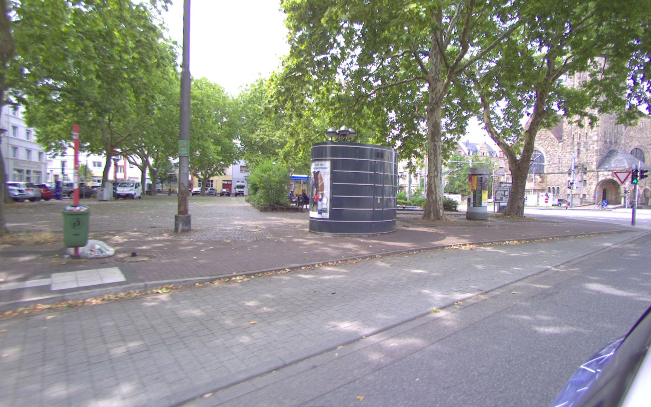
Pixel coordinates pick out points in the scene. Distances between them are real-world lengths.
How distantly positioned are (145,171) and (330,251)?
48570 millimetres

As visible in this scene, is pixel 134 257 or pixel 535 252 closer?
pixel 134 257

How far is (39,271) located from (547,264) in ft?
32.2

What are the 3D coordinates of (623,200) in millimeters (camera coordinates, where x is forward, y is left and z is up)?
(64940, -58366, -106)

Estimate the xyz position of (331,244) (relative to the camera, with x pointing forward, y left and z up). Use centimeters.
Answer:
(895, -27, -115)

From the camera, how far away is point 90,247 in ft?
21.6

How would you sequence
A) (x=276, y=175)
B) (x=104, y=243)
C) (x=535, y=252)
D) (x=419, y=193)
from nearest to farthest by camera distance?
(x=104, y=243)
(x=535, y=252)
(x=276, y=175)
(x=419, y=193)

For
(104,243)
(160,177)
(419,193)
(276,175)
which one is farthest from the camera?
(160,177)

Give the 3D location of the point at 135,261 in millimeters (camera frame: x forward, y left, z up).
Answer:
(6247, 3444, -1100)

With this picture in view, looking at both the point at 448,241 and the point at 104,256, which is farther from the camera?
the point at 448,241

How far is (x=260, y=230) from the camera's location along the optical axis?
11.0 m

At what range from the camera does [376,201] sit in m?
10.6

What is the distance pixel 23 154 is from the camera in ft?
172

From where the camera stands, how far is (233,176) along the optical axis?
76.4 meters

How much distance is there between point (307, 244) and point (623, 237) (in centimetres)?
1270

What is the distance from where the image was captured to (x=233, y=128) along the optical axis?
54986 millimetres

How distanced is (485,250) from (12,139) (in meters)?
65.0

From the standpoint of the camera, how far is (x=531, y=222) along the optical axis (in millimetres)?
17119

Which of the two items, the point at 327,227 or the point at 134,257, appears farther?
the point at 327,227

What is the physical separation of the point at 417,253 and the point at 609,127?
3035 inches

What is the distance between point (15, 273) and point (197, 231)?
5.04 meters

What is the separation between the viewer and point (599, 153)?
6343 cm

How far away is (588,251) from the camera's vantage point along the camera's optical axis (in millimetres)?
9550
